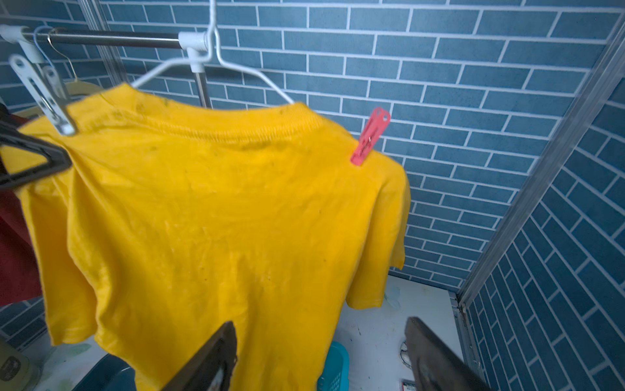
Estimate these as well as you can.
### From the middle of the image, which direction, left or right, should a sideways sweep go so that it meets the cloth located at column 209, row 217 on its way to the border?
Left.

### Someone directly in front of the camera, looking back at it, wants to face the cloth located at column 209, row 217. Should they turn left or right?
Right.

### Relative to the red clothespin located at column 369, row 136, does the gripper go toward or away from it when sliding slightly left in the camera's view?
Away from.

